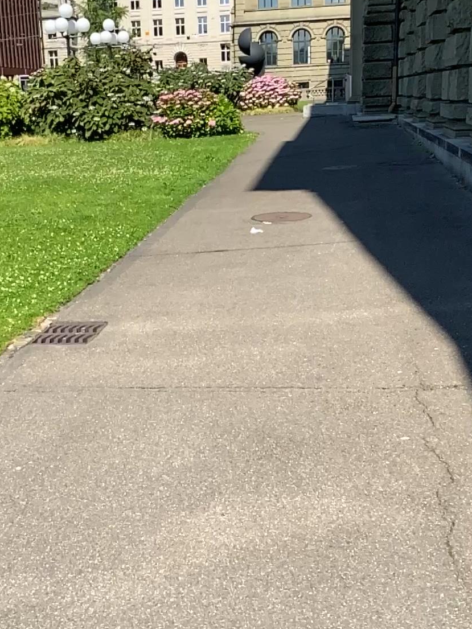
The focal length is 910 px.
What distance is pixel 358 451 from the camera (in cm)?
372

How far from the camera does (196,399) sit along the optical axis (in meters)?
4.35

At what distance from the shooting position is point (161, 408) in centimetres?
426

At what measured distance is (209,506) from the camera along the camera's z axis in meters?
3.29

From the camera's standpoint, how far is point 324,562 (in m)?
2.88

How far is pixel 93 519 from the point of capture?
322 cm
